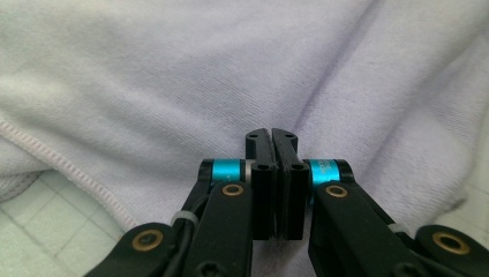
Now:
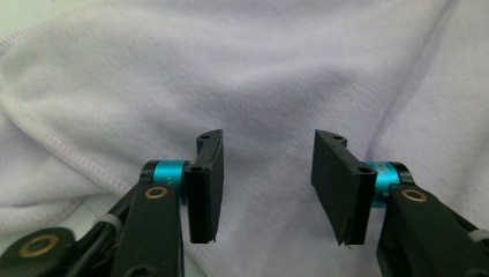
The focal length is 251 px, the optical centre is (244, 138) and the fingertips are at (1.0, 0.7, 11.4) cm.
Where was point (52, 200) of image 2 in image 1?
[4, 175]
